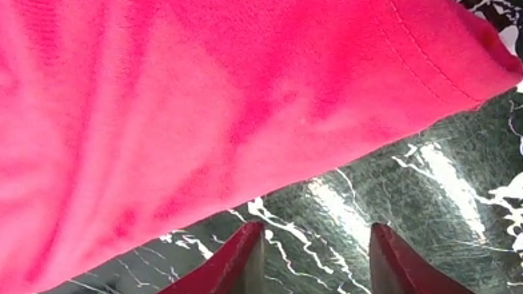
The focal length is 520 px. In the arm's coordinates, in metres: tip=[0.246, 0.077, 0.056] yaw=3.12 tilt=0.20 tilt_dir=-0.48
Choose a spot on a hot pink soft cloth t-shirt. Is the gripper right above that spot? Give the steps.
Hot pink soft cloth t-shirt: pixel (148, 34)
Where the gripper would land: (338, 136)
Error right in the image ≈ -0.064 m
Error up in the image ≈ 0.031 m
Image right, in the arm's axes = (cos(yaw), sin(yaw)) = (cos(3.12), sin(3.12)) = (-1.000, 0.022)
Image up, in the arm's axes = (-sin(yaw), cos(yaw)) = (-0.022, -1.000)
Move = error right * image right + error up * image up = -0.064 * (-1.000, 0.022) + 0.031 * (-0.022, -1.000) = (0.063, -0.032) m
Target = tip + move = (0.246, 0.077) + (0.063, -0.032) = (0.309, 0.045) m
Distance to move = sqrt(0.063^2 + (-0.032)^2) = 0.071 m
Lined up (within 0.02 m)? 0.071 >= 0.02, so no
